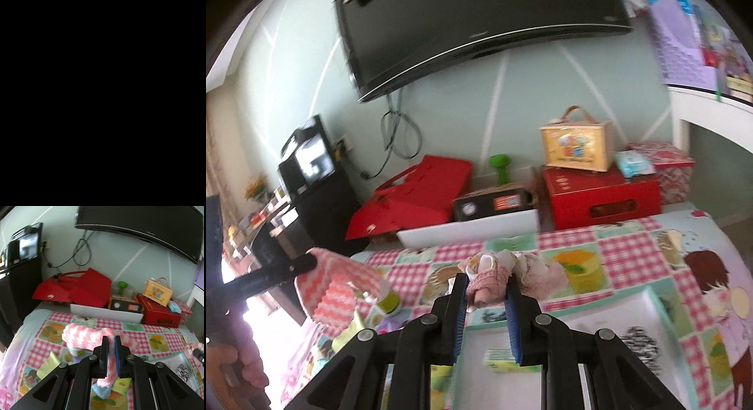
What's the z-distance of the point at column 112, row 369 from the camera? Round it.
10 cm.
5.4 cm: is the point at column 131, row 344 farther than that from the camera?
Yes.
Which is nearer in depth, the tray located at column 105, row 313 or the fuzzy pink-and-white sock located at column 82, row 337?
The fuzzy pink-and-white sock.
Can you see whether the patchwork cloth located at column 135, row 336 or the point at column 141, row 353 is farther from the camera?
The patchwork cloth located at column 135, row 336.
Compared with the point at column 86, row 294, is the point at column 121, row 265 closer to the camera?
No.
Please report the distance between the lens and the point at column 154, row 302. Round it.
65 cm.
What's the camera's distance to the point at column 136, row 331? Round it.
44 cm.
